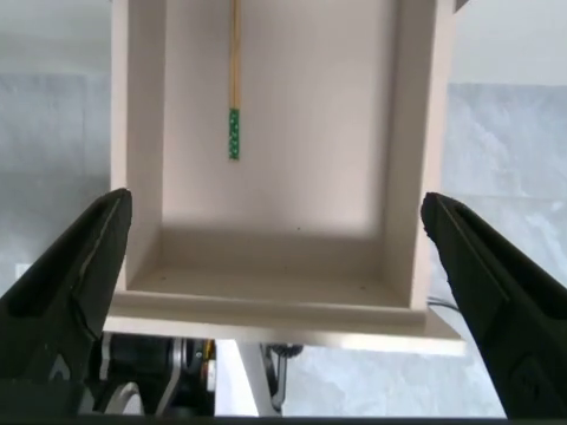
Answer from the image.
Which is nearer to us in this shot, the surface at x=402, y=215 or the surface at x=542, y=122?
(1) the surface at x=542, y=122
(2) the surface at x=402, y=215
(2) the surface at x=402, y=215

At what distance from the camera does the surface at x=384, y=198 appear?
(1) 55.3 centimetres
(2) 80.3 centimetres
(1) 55.3 centimetres

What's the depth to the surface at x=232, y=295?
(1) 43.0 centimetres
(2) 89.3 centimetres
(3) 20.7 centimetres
(1) 43.0 centimetres

